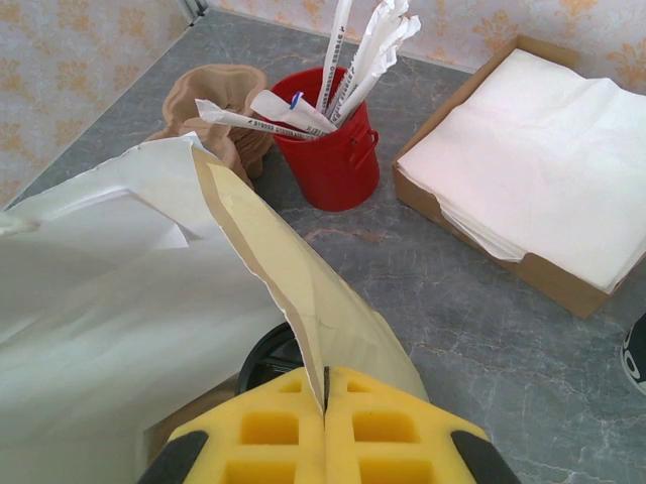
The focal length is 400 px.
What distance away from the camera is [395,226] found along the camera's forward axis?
16.00 inches

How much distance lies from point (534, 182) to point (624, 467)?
0.728ft

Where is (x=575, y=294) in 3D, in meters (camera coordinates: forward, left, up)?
(0.304, -0.193, -0.044)

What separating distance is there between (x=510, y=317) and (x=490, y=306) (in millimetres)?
18

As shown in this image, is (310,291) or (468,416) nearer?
(310,291)

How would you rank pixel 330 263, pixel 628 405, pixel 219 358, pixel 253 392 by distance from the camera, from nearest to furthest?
1. pixel 253 392
2. pixel 219 358
3. pixel 628 405
4. pixel 330 263

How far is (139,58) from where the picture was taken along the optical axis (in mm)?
723

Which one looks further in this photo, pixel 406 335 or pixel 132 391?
pixel 406 335

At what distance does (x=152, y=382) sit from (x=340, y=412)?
0.730ft

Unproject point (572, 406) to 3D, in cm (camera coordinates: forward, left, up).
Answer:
(29.7, -18.7, -12.8)

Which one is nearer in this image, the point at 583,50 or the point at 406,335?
the point at 406,335

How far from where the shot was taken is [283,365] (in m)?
0.229

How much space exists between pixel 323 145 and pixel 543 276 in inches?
8.30

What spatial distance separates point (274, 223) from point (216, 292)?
0.115 meters

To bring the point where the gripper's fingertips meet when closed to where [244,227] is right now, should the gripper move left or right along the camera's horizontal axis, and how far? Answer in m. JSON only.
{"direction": "left", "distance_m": 0.022}

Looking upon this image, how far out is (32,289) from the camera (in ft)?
0.501

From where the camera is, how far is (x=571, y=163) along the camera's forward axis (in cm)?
34.3

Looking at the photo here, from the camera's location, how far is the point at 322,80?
0.354m

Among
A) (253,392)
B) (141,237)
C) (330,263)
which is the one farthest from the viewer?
(330,263)

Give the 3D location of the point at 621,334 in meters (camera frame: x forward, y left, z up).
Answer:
(0.311, -0.234, -0.076)

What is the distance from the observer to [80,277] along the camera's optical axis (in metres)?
0.161

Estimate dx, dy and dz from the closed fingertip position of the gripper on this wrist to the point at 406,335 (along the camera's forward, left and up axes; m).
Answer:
(0.259, -0.070, -0.051)

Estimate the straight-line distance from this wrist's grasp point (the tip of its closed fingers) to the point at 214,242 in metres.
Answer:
0.098

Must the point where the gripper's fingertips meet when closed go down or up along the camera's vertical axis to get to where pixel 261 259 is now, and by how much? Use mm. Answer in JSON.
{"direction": "up", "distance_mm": 30}

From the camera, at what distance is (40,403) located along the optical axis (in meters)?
0.201

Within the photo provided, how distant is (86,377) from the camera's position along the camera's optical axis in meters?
0.210

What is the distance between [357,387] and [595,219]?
0.313 m
